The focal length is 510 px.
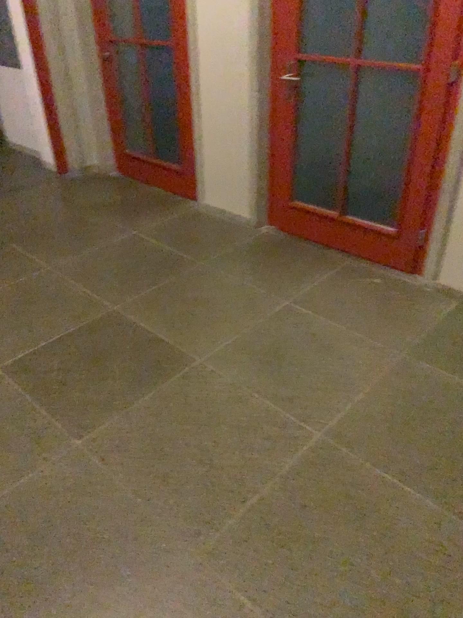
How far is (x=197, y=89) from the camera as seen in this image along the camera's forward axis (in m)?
3.49

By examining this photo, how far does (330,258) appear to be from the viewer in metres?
3.27

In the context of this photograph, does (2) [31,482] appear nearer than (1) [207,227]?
Yes

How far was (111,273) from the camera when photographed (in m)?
3.18

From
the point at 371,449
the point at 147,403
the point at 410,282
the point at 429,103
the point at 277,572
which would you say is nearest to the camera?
the point at 277,572

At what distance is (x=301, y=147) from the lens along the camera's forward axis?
11.9 ft

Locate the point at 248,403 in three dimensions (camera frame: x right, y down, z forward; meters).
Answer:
(0.08, 0.43, 2.20)

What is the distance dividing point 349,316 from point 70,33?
3.26 metres

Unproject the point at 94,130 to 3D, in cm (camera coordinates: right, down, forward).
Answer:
(-120, -151, 452)

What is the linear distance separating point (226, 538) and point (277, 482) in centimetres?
28

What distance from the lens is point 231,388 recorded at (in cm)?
228

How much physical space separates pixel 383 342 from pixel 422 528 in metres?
1.00

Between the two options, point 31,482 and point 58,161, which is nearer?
point 31,482

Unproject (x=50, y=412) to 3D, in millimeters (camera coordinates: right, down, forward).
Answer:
(-763, 468, 2178)

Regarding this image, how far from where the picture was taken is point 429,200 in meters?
2.78

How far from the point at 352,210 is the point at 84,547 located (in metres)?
2.45

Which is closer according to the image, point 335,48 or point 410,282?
point 410,282

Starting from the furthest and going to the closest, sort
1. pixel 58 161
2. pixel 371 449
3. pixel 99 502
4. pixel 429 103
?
pixel 58 161, pixel 429 103, pixel 371 449, pixel 99 502

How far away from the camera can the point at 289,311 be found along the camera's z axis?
2775 mm

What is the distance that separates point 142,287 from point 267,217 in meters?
1.06

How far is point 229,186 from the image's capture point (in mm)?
3658

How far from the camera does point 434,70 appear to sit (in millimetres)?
2506

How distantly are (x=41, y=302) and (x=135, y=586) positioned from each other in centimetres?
179
